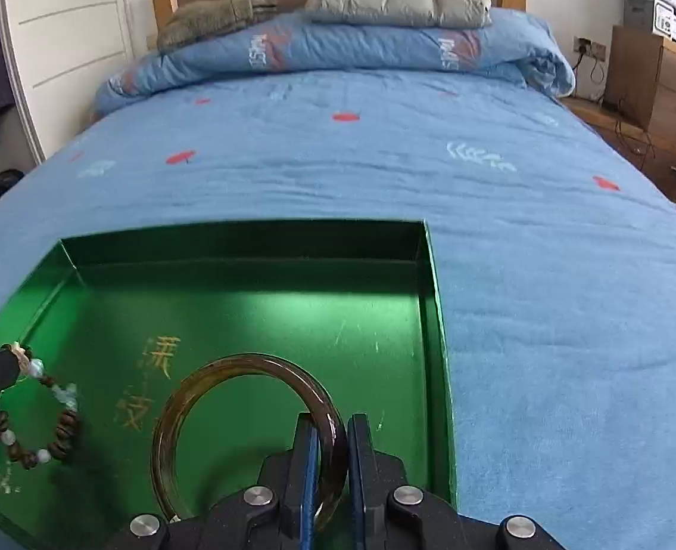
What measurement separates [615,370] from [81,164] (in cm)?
78.5

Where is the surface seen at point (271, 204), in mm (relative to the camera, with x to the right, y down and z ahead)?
(-60, -65, 326)

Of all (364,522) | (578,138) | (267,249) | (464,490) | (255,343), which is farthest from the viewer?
(578,138)

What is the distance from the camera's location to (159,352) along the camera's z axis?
0.192 metres

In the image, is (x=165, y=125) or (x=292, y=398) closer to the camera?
(x=292, y=398)

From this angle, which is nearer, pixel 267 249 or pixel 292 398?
pixel 292 398

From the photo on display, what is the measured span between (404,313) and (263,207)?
0.579 ft

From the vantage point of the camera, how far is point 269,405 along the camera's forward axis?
163 mm

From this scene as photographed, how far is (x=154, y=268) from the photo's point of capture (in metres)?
0.253

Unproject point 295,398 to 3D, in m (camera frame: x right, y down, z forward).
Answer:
(-0.020, 0.058, 0.165)

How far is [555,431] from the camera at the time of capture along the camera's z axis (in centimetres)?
14.4

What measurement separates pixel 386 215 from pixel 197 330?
179 millimetres

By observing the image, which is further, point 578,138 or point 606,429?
point 578,138

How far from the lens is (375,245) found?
23.4 centimetres

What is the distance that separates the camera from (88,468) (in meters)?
0.134

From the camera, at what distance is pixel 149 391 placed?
6.75 inches

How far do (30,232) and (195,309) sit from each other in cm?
35.7

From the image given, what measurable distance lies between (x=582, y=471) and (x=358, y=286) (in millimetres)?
165

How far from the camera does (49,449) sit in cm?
13.5

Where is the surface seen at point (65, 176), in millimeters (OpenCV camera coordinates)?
(-482, -198, 512)

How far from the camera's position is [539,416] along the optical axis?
15.2 centimetres

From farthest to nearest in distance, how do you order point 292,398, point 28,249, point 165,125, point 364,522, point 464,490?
point 165,125, point 28,249, point 292,398, point 464,490, point 364,522

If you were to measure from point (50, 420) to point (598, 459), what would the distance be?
0.301 metres
